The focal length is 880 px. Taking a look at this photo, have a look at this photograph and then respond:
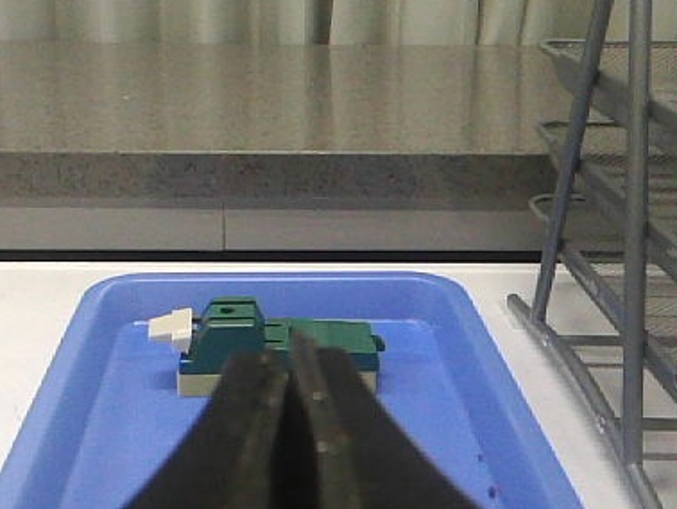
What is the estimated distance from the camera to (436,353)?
1.943 ft

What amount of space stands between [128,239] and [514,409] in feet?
1.262

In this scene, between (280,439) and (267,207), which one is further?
(267,207)

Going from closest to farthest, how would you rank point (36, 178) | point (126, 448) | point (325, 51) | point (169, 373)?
point (126, 448)
point (169, 373)
point (36, 178)
point (325, 51)

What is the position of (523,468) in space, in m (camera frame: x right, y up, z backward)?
(0.089, -0.103, -0.438)

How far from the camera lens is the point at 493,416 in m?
0.487

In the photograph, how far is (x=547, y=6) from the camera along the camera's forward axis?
4.145 ft

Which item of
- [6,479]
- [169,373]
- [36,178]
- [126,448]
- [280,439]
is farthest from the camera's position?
[36,178]

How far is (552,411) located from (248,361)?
452mm

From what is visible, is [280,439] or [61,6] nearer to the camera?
[280,439]

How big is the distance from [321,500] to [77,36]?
1276 mm

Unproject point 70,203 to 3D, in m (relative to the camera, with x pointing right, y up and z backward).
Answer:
(-0.221, 0.042, -0.714)

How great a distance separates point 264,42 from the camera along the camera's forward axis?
1.273 m

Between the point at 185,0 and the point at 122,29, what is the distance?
0.099 meters

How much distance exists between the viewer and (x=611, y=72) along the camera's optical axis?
49.7cm

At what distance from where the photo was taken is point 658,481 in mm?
479

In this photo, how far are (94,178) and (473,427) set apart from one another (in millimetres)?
374

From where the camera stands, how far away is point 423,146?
0.735 meters

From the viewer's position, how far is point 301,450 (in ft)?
0.352

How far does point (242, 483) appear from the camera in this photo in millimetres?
85

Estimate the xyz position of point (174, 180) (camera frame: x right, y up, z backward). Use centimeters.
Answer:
(-13.4, 6.1, -71.1)

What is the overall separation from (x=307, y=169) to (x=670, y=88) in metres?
0.275

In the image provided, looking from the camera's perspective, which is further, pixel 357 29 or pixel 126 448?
pixel 357 29
